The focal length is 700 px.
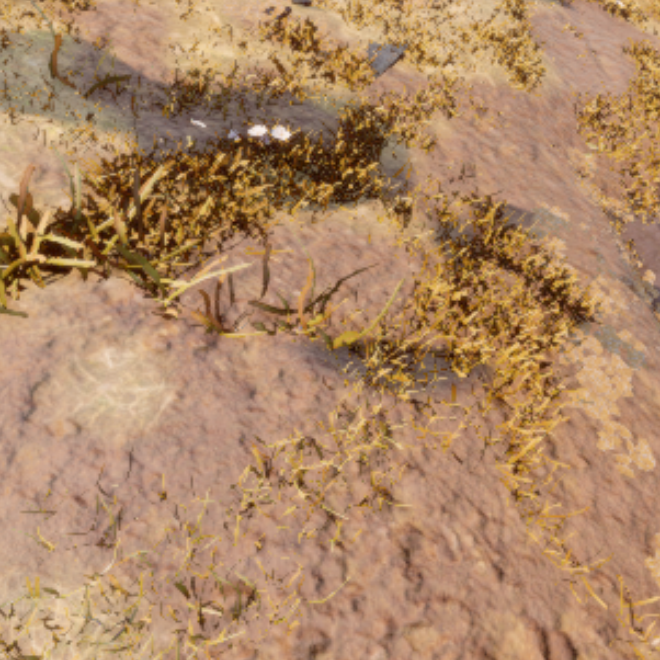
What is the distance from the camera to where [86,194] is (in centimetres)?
835

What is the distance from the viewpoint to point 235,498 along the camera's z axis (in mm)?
6356

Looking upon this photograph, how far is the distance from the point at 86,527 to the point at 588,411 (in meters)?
5.21

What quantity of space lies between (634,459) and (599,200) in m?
5.79

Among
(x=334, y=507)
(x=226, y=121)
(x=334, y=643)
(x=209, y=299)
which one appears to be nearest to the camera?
(x=334, y=643)

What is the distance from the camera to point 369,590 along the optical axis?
6.06m

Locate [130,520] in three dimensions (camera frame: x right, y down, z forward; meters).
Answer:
(-1.50, 1.46, 6.06)

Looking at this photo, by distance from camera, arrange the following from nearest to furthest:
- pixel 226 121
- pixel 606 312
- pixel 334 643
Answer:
pixel 334 643 < pixel 606 312 < pixel 226 121

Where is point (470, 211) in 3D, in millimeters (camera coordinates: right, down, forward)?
(1973, -1657, 9439)

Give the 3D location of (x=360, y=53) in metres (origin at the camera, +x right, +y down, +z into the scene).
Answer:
(0.59, -5.04, 12.39)

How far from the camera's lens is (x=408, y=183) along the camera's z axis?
1007 centimetres

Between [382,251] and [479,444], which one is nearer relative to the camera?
[479,444]

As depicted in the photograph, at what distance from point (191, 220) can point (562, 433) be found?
487 cm

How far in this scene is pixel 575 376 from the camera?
8237mm

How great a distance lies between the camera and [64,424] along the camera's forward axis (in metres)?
6.48

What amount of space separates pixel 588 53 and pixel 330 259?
36.1 feet

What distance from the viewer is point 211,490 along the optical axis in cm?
636

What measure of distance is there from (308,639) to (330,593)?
0.38 m

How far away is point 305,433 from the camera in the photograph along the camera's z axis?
692 cm

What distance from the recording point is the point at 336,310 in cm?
806

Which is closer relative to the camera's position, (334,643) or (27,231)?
(334,643)

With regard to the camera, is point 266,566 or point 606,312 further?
point 606,312

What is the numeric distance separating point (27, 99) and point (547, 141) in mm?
8321
